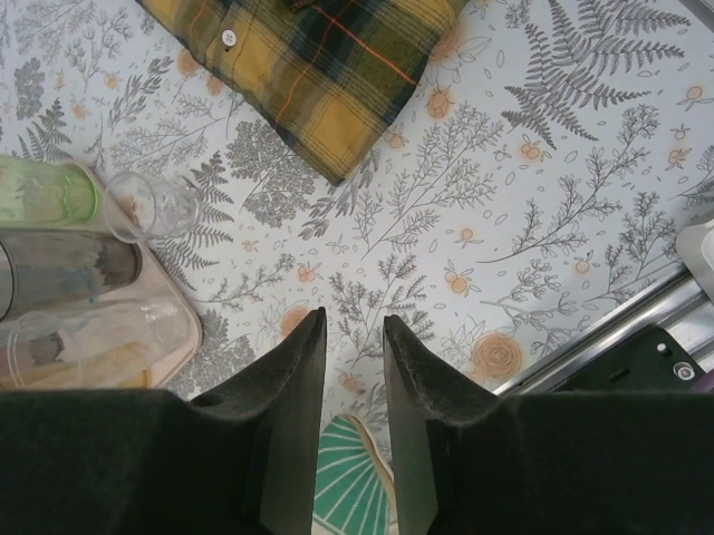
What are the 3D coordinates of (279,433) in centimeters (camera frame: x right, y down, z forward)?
(-1.2, 2.5, 6.6)

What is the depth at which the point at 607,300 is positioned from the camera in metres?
0.326

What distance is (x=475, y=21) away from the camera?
33.6 cm

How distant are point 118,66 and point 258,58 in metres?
0.200

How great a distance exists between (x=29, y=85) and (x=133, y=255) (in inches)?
9.94

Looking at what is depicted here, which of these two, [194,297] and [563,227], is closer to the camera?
[563,227]

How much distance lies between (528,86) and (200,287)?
0.357 m

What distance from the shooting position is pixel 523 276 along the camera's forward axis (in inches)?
13.58

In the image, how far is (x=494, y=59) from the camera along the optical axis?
1.097 feet

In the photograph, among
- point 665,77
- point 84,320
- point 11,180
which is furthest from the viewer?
point 11,180

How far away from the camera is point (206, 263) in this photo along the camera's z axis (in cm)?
45.0

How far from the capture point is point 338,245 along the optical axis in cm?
39.7

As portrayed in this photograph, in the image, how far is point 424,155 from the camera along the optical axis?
0.361m

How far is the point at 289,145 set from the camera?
1.253 feet

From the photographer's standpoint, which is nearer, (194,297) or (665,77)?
(665,77)

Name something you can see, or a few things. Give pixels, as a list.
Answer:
- small clear glass (151, 203)

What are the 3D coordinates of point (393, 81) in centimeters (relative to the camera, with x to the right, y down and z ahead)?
(2.6, -14.3, 34.0)

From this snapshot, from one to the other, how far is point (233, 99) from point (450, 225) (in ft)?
0.784
